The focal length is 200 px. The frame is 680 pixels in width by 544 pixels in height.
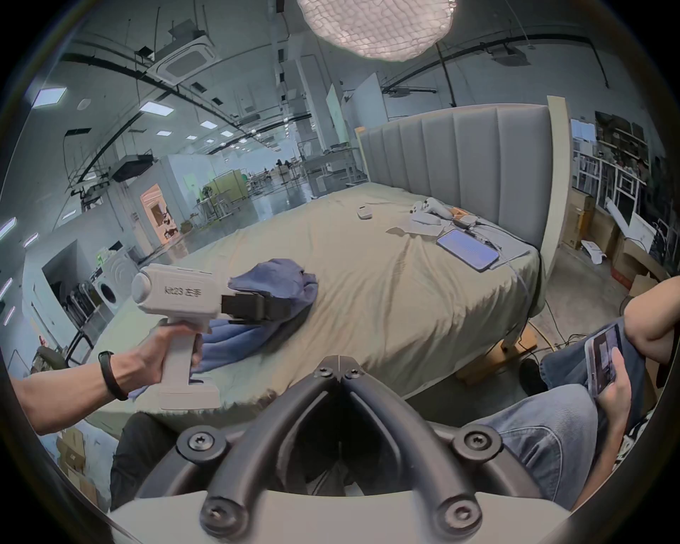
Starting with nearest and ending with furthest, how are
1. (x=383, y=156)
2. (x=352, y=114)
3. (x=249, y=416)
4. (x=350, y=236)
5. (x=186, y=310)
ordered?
(x=186, y=310), (x=249, y=416), (x=350, y=236), (x=383, y=156), (x=352, y=114)

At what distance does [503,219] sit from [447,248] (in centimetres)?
22.5

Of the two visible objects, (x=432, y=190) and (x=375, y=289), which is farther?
(x=432, y=190)

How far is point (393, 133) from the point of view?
755 mm

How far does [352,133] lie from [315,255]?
3849 mm

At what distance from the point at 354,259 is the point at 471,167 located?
46.2 centimetres

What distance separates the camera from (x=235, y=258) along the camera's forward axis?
76.4 centimetres

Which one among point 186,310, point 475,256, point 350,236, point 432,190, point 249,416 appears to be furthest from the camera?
point 432,190

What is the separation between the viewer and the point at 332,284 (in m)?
0.460

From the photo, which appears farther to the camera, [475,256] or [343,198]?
[343,198]

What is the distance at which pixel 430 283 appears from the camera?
373 millimetres

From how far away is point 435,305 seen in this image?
327mm

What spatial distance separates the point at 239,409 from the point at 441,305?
392mm

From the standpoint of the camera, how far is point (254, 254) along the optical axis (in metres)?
0.740

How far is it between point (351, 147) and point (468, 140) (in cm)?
350.4

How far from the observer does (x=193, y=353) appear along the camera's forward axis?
201mm

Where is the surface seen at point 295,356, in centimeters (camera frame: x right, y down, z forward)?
(-7.5, 14.2, 31.7)

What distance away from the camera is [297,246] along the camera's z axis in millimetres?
682

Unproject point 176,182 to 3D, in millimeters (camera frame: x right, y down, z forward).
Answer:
(-5360, -2932, 4730)

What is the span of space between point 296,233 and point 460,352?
696 millimetres

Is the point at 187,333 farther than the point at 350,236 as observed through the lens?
No

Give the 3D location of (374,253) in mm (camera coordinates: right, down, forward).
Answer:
(88, -48, 517)

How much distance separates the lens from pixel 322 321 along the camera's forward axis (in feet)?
1.210
